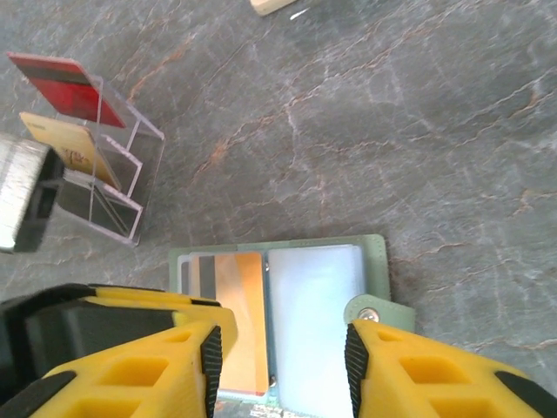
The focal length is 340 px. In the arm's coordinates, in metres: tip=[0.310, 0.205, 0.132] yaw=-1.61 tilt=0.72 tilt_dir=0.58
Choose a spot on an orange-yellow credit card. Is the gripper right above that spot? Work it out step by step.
Orange-yellow credit card: at (72, 141)
Spot straight below the gripper: (358, 295)
Gap right in the image: about -0.205 m
Gap up in the image: about 0.101 m
Image right, in the arm's axes = (cos(yaw), sin(yaw)) = (cos(-1.61), sin(-1.61)) = (-0.039, -0.999)
Image up, in the arm's axes = (-sin(yaw), cos(yaw)) = (0.999, -0.039)
Move = gap right * image right + gap up * image up = -0.205 * (-0.039, -0.999) + 0.101 * (0.999, -0.039) = (0.109, 0.201) m
Goal = tip + move = (0.310, 0.205) + (0.109, 0.201) = (0.419, 0.406) m
Length of the move = sqrt(0.109^2 + 0.201^2) = 0.229 m
Lined up (within 0.02 m)? 0.229 >= 0.02, so no
